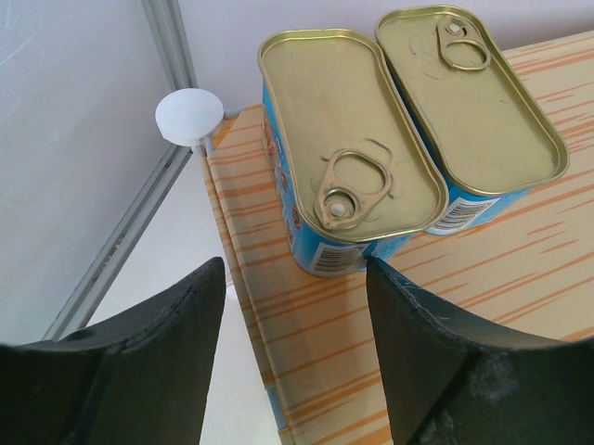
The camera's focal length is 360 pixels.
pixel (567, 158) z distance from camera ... 0.14 metres
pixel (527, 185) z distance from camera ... 0.14 metres
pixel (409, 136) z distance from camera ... 0.14 metres
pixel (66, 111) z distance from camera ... 0.38 metres
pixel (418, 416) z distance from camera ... 0.09 metres
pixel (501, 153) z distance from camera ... 0.14 metres
